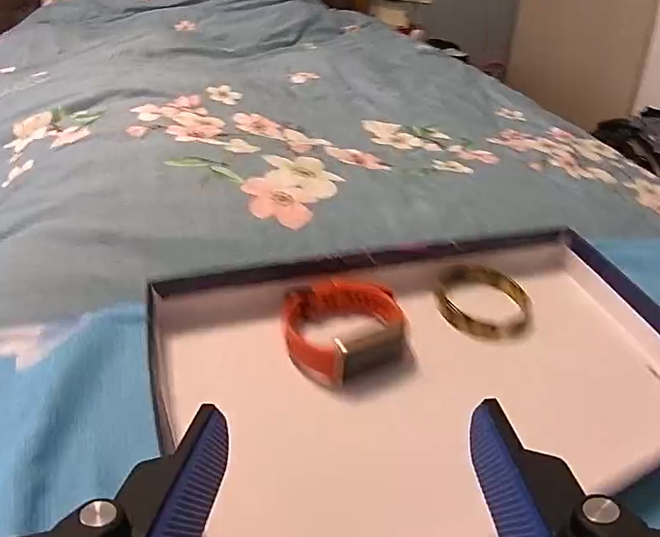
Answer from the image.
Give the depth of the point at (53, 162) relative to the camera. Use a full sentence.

The point at (53, 162) sits 21.2 in from the camera.

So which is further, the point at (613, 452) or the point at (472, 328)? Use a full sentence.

Of the point at (613, 452) and the point at (472, 328), the one sitting further away is the point at (472, 328).

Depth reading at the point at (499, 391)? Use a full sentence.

The z-distance from the camera to the point at (499, 391) is 10.1 in.

